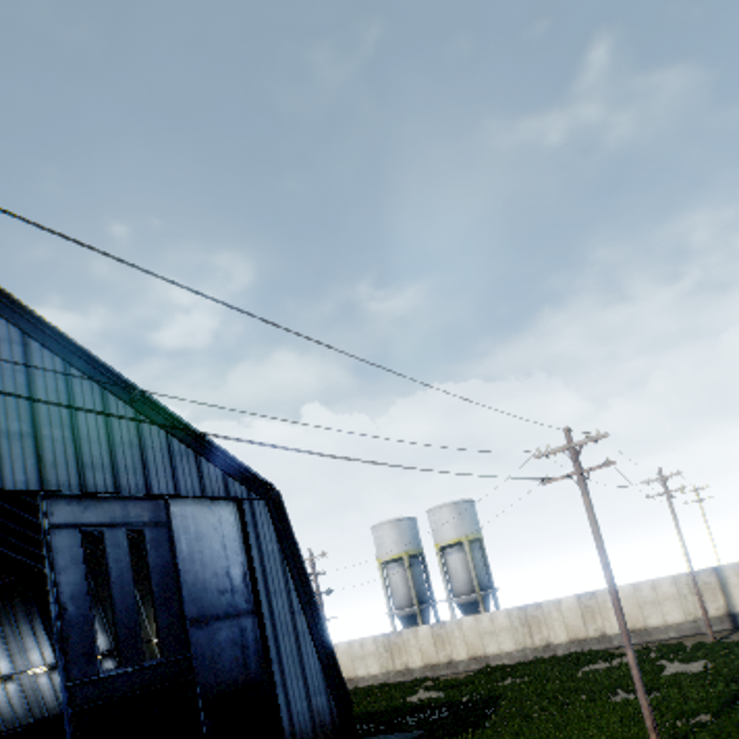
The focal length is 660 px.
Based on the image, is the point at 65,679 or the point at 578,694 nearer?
the point at 65,679

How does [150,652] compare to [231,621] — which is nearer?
[231,621]

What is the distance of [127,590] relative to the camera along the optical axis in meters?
20.2

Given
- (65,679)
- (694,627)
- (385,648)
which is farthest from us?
(385,648)

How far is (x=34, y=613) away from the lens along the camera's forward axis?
35.6 meters

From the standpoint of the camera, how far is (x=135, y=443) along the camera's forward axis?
75.6 ft

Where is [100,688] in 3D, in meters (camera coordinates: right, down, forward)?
(-7.70, 9.20, 18.10)

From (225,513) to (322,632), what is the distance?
6875 mm

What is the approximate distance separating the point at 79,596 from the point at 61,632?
116 cm

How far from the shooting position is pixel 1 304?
20.9 m

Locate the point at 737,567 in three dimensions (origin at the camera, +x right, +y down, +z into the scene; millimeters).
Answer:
(21608, 11766, 36868)

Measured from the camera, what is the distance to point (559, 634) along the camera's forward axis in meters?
41.2

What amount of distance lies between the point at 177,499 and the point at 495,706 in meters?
17.8

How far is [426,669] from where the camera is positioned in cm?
4536

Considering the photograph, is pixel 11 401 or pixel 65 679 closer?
pixel 65 679

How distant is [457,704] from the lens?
30.3 metres

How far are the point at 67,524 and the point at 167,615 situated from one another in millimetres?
4416

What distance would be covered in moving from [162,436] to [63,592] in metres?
7.05

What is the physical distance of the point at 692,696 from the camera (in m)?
22.1

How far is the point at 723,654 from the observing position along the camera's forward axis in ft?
96.4

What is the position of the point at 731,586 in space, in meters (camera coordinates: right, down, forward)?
(21.29, 12.88, 36.80)

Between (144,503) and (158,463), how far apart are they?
1835 mm

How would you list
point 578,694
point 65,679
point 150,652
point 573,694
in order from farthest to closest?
point 150,652
point 578,694
point 573,694
point 65,679
